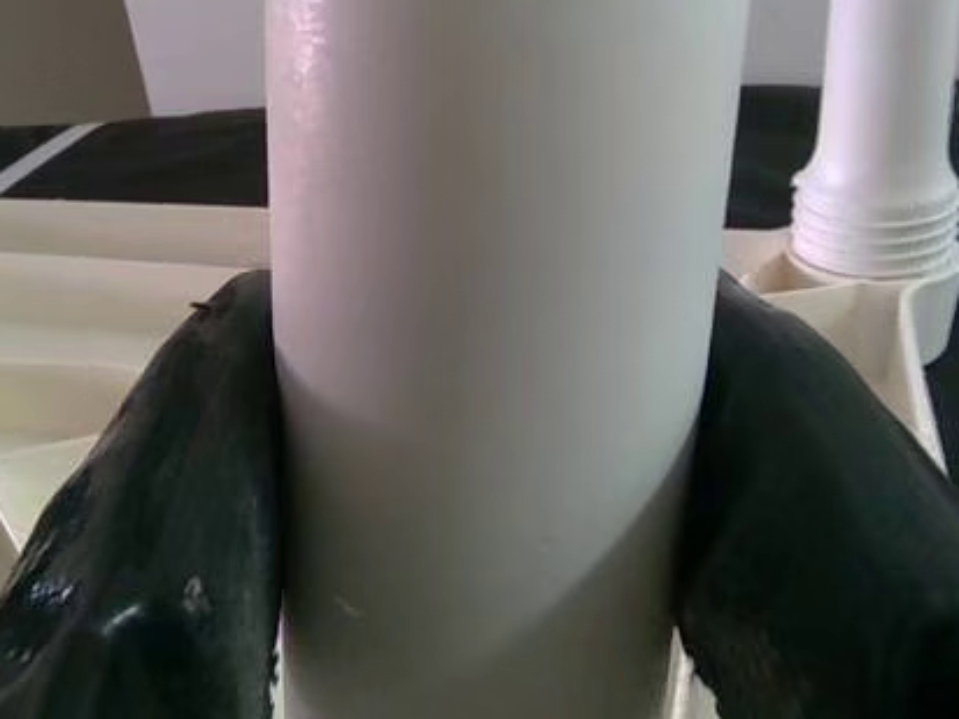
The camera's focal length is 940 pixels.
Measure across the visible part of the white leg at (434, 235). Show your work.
True size: about 3.3 cm
Endpoints: (273, 235), (718, 235)
Apparent size = 718 - 273 = 445 px
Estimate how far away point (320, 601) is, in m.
0.07
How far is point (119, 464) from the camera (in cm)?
6.4
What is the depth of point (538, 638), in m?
0.07
